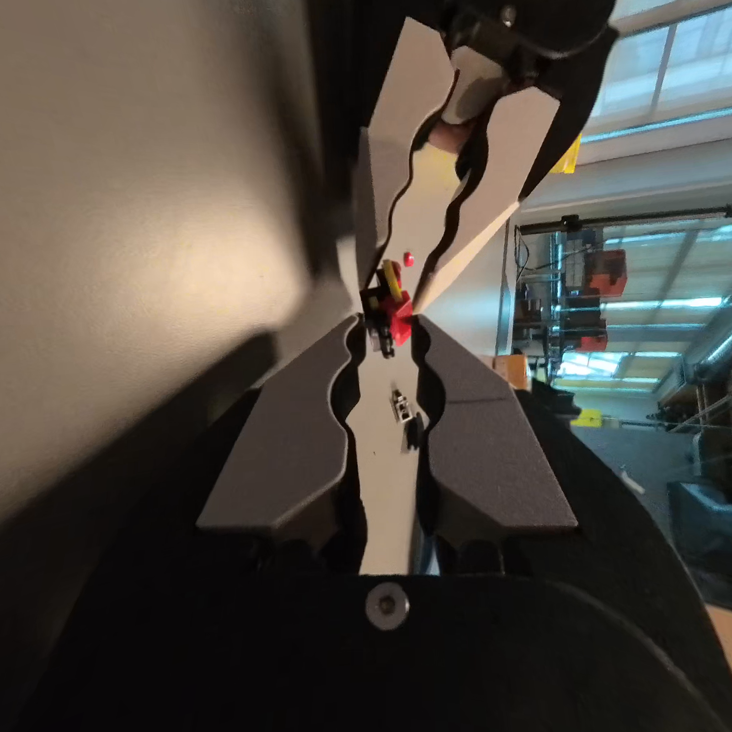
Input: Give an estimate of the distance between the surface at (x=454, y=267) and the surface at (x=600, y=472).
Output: 10.9 cm.
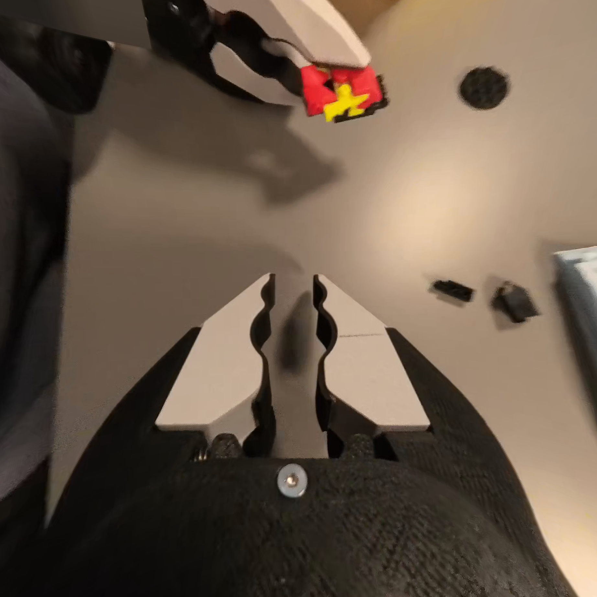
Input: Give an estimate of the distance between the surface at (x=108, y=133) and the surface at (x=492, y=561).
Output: 28.0 cm.
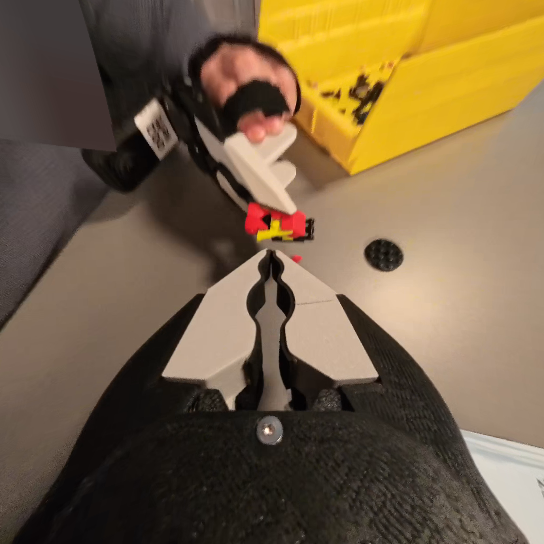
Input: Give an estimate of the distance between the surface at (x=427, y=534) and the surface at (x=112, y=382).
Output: 7.6 cm.
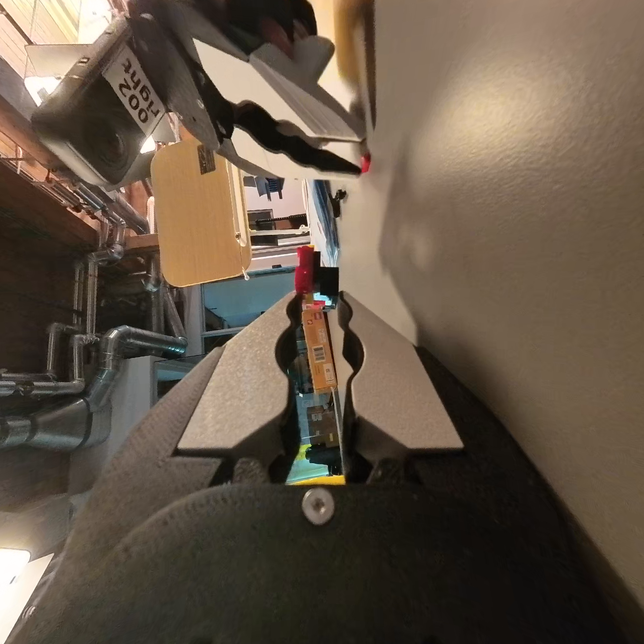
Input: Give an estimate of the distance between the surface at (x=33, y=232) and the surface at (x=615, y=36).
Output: 361.5 cm.
